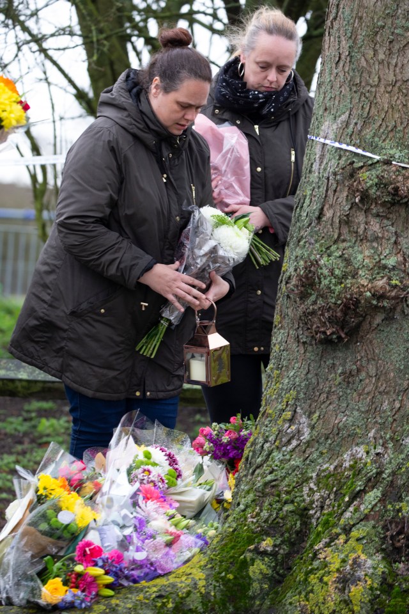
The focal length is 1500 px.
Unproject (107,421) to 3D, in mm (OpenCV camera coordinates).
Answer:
(-362, 426, 5566)

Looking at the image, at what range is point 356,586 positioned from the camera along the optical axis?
12.4ft

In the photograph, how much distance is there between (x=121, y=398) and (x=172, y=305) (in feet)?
1.27

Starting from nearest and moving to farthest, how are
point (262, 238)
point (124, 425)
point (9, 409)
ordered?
point (124, 425) < point (262, 238) < point (9, 409)

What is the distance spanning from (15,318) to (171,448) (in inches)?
452

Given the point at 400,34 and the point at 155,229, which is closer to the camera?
the point at 400,34

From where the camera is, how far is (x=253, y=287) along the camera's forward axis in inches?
240

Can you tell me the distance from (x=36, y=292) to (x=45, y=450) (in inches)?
185

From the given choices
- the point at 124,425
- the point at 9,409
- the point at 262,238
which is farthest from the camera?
the point at 9,409

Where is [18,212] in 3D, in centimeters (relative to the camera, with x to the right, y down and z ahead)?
(-310, -157, 2491)

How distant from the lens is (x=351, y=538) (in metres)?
3.92

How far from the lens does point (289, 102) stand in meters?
6.11

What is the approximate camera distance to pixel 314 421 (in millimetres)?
4297

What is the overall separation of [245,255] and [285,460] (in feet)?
4.51

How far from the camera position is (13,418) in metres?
11.4

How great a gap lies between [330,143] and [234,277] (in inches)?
71.7

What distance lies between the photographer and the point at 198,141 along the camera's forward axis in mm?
5727

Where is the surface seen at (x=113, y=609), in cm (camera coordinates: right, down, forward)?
(-23, 76, 374)

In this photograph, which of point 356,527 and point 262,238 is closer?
point 356,527

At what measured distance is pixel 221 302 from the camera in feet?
19.9

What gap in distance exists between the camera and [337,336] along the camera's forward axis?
423 centimetres

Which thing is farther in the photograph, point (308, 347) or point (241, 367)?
point (241, 367)

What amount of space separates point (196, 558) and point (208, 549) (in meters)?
0.04
